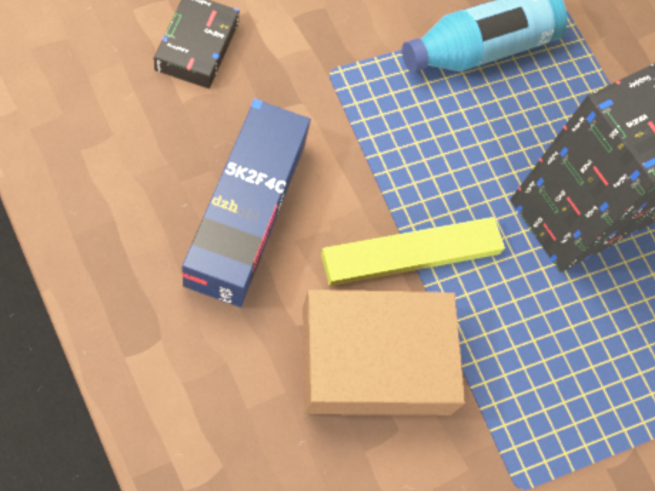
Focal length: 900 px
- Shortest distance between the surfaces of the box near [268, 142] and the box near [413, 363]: 5.0 cm
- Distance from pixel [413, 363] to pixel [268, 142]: 23.0 cm
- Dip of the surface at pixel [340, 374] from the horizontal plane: 0 degrees
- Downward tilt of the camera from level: 66 degrees
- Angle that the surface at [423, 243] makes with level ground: 0 degrees
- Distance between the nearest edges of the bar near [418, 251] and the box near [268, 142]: 4.9 cm
